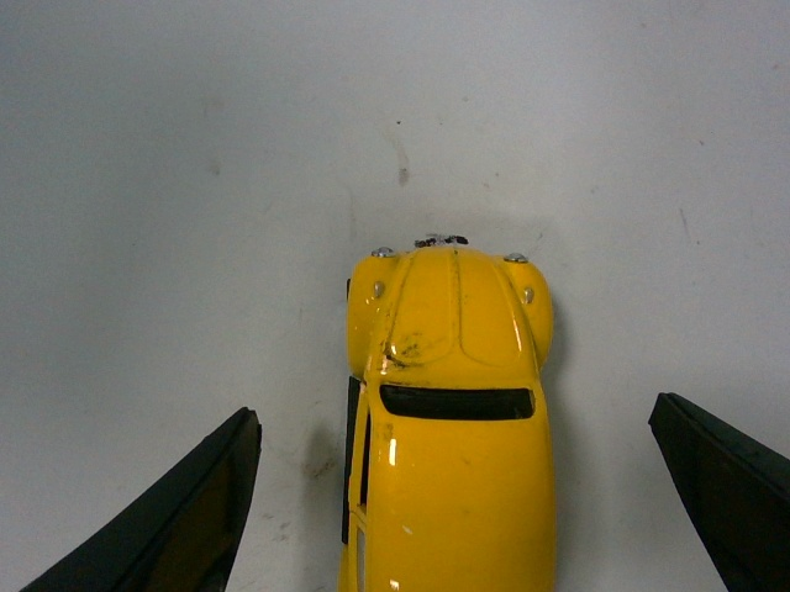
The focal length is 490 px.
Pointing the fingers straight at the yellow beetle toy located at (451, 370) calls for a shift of 0.3 centimetres to the right and 0.9 centimetres up.
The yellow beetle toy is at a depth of 9.8 centimetres.
